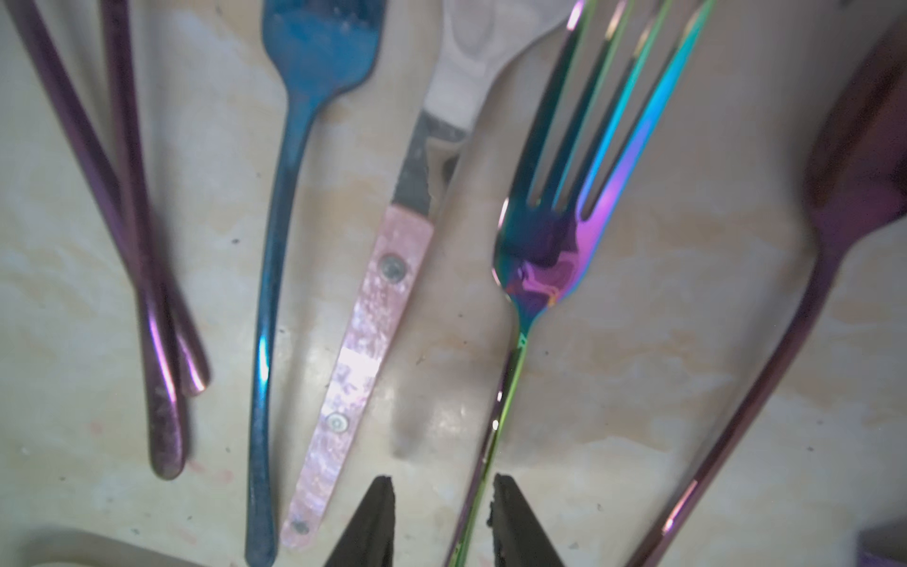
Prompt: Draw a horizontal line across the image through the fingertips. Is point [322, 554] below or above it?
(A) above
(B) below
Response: B

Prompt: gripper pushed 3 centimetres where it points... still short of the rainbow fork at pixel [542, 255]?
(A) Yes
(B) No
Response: B

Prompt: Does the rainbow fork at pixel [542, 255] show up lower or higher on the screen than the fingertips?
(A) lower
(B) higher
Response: B

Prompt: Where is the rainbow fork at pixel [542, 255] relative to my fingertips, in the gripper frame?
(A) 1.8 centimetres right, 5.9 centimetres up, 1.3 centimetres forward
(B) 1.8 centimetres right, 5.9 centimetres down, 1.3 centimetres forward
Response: A

